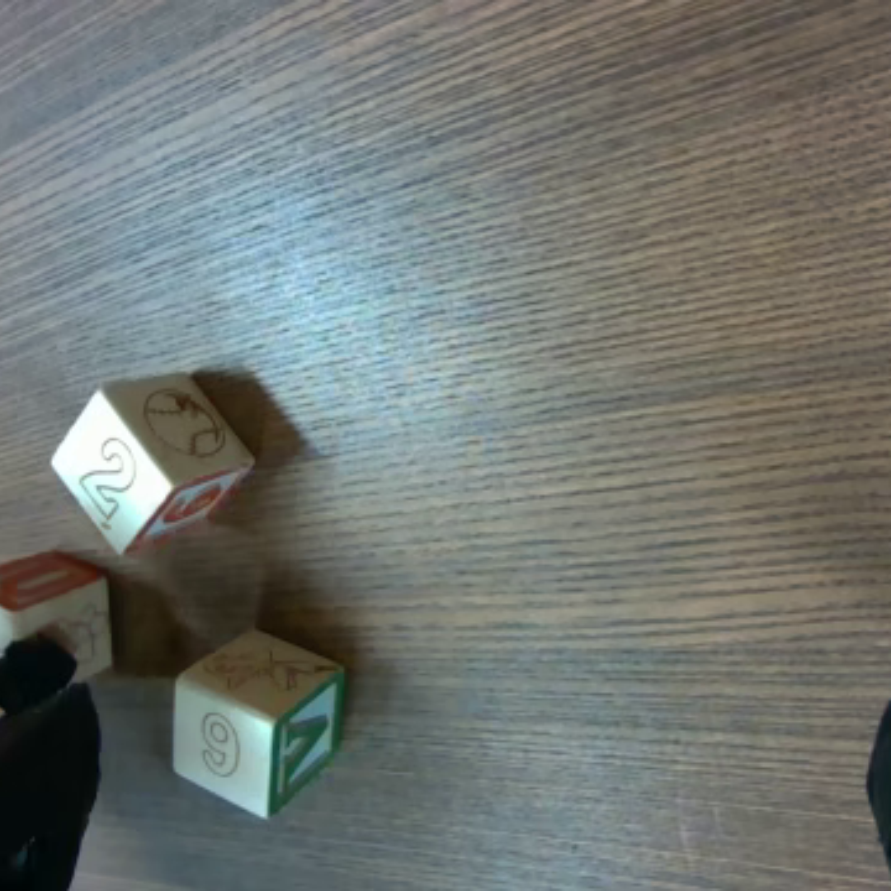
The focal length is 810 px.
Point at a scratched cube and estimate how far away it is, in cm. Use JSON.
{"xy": [258, 696], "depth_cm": 19.1}
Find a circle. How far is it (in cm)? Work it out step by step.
Position in the image: (181, 419)
Edge pixels: (154, 393), (214, 452)
Apparent size = √((214 − 154)² + (452 − 393)²) = 84 px
Physical size ≈ 2.0 cm
Depth = focal length × physical size ÷ apparent size = 810 × 2.0 ÷ 84 = 19.3 cm
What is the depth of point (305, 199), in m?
0.18
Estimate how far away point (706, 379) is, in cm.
15.5
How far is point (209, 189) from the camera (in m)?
0.20
